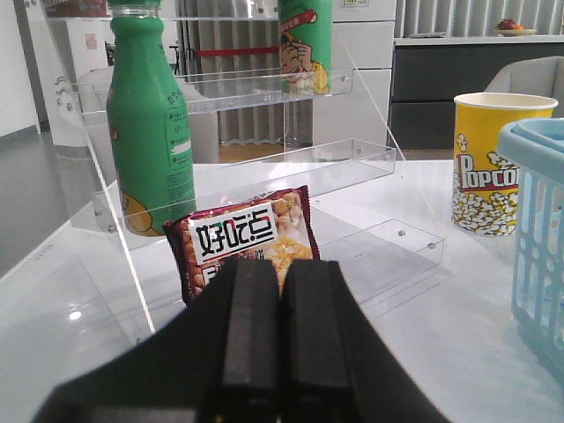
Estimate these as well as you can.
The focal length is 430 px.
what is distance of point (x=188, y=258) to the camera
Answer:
13.7 inches
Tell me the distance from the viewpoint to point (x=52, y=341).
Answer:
16.0 inches
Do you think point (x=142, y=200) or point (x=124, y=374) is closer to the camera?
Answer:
point (x=124, y=374)
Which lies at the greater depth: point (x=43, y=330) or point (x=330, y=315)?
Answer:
point (x=43, y=330)
